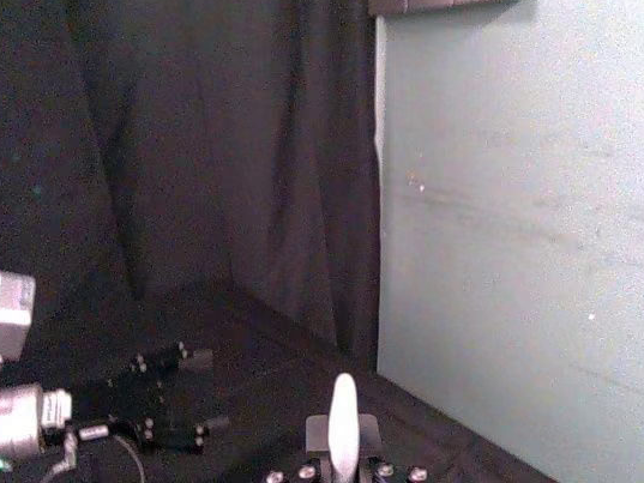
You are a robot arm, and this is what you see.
Operator: Can you tell how far the spot at (10, 303) is from the camera? In millimetres, please. Format: JSON
Robot: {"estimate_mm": 290}
Operator: How far into the scene is the spot at (511, 54), counting from the camera? In millimetres, please. Format: JSON
Robot: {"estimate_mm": 698}
Operator: how far away is the spot at (62, 438) from the camera in this shot
In millimetres, please. Format: JSON
Robot: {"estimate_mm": 375}
